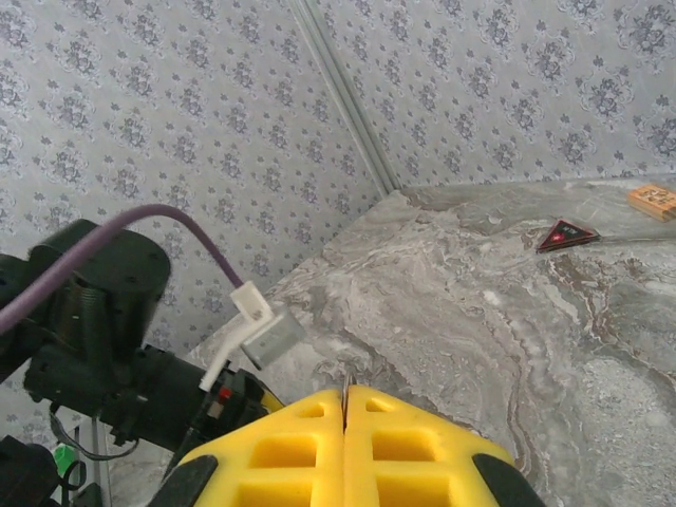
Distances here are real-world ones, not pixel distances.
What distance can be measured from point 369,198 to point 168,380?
29.26 inches

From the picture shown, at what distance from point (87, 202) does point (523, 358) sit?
2.209ft

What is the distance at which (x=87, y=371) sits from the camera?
246mm

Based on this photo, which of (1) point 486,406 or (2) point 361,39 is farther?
(2) point 361,39

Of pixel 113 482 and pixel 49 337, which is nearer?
pixel 49 337

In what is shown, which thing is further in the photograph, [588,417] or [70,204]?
[70,204]

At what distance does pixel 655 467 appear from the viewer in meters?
0.254

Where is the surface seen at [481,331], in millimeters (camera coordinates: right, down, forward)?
(146, 80, 424)

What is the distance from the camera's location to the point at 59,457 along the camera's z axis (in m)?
0.577

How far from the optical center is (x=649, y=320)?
0.340m

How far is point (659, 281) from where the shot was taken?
0.369 m

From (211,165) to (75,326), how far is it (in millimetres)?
587

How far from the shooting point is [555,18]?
517mm

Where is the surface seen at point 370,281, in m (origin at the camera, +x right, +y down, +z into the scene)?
(0.047, 0.042, 0.625)

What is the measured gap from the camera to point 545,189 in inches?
23.76

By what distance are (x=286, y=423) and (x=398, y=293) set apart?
0.496 meters

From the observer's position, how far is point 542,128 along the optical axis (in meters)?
0.614

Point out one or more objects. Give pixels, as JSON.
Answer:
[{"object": "keyring", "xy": [345, 381]}]
